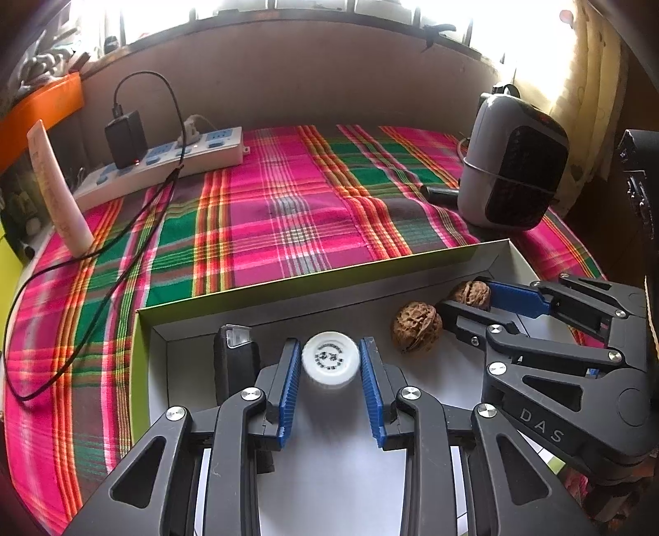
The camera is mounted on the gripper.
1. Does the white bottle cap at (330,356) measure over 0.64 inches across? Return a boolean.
True
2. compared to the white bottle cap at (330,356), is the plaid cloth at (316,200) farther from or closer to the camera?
farther
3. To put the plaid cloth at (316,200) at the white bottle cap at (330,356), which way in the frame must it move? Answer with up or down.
down
